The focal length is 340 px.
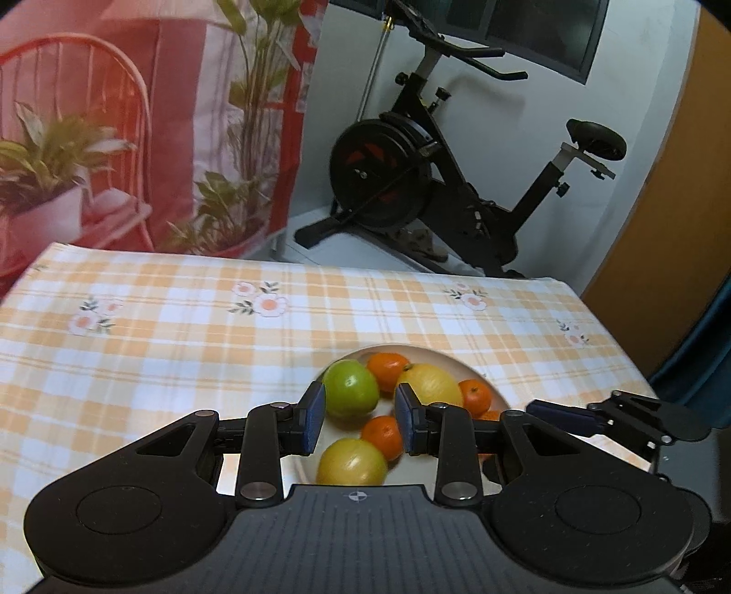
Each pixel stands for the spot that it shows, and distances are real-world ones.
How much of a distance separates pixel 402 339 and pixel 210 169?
0.564 metres

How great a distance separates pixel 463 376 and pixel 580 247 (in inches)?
47.68

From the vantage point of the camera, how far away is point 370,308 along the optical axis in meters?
0.391

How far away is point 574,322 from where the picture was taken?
464mm

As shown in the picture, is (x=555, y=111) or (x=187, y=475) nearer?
(x=187, y=475)

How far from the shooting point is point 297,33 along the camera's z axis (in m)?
0.606

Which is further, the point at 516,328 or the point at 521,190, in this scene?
the point at 521,190

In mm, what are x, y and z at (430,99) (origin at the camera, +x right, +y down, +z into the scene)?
(261, -752, 1040)

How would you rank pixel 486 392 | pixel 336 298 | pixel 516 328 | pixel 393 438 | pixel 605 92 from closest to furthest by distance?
1. pixel 393 438
2. pixel 486 392
3. pixel 336 298
4. pixel 516 328
5. pixel 605 92

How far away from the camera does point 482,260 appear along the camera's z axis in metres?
1.185

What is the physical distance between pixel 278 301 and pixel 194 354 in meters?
0.113

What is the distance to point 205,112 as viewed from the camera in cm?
54.0

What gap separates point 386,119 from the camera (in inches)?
44.56

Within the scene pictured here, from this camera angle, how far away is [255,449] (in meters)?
0.077

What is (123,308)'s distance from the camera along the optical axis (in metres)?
0.301

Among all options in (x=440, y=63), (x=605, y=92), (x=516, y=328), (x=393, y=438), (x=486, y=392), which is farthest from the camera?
(x=440, y=63)

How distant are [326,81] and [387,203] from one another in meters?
0.589

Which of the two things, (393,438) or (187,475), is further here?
(393,438)

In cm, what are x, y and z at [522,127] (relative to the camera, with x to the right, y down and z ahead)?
(64.4, -71.4, 108.7)

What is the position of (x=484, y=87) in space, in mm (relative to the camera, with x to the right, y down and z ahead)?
(512, -896, 1094)

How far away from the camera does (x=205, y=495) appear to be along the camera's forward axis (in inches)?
2.18

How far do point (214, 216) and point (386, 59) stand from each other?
1174 millimetres

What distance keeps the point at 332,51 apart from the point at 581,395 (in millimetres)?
1417
